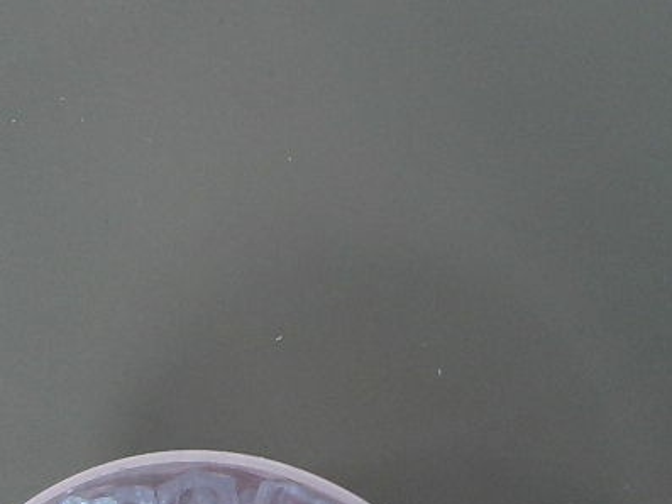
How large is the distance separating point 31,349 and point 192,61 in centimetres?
15.1

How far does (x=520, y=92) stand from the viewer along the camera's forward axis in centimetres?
34.8

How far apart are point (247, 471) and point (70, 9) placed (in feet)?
0.773

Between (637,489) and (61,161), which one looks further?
(61,161)

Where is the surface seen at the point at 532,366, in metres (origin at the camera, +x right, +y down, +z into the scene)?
(0.081, 0.047, 0.334)

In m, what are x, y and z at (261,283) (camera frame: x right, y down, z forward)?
(-0.033, 0.014, 0.345)

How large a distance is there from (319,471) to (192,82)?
0.183m

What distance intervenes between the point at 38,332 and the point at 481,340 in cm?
19.6

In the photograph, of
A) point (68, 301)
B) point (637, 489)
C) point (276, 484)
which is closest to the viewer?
point (276, 484)

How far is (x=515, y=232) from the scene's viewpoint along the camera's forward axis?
341 mm

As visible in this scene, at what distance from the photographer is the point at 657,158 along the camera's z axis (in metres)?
0.341

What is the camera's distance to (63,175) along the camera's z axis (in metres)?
0.357

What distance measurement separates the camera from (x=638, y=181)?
1.117ft

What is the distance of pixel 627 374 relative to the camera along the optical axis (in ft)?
1.086

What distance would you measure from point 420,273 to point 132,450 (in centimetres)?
14.8

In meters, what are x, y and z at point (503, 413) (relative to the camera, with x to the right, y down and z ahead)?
(0.069, 0.067, 0.332)

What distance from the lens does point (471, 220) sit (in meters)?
0.343

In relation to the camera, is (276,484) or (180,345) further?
(180,345)

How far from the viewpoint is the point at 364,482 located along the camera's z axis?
33.2 centimetres

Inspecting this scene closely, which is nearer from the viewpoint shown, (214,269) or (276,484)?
(276,484)

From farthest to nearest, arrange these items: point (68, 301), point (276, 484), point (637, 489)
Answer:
point (68, 301) → point (637, 489) → point (276, 484)

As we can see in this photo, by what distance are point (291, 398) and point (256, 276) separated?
0.181 ft

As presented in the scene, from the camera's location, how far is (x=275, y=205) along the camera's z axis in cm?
34.9
